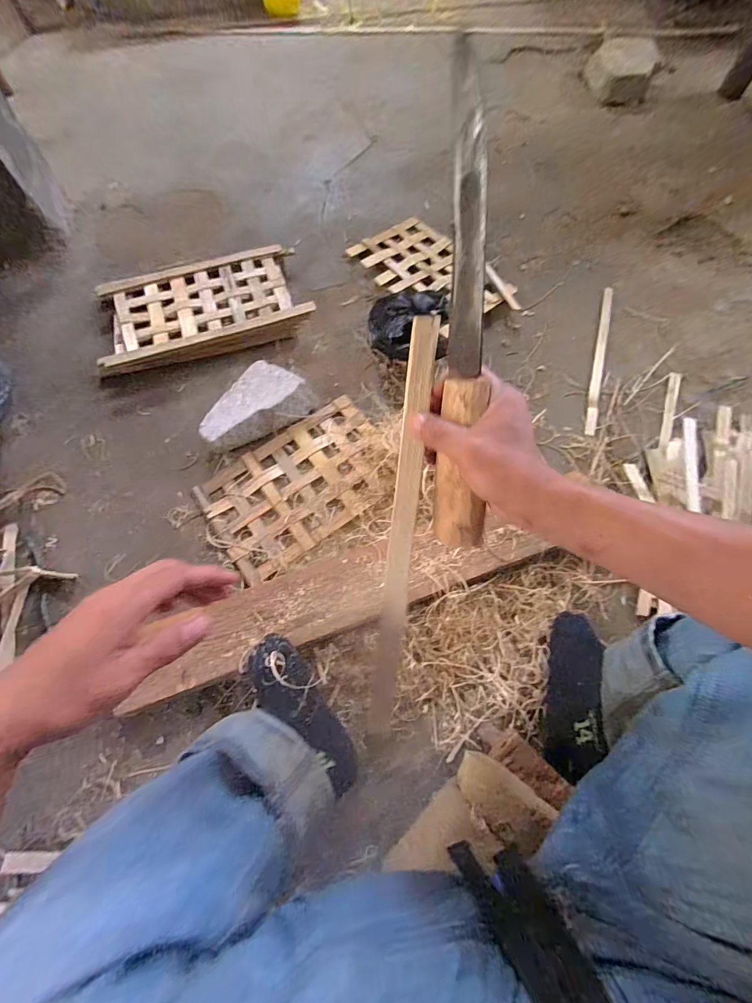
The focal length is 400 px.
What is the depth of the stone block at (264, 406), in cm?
77.4
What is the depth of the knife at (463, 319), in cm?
28.3
